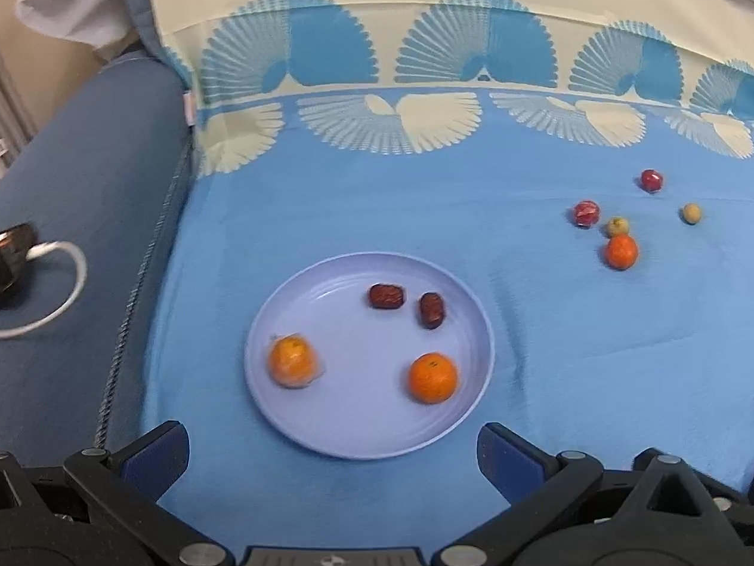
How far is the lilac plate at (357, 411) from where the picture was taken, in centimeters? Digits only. 34
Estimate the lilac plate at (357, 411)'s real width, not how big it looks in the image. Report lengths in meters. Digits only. 0.20
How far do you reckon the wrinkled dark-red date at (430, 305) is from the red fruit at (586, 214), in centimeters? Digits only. 23
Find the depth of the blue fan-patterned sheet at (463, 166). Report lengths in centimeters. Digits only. 53
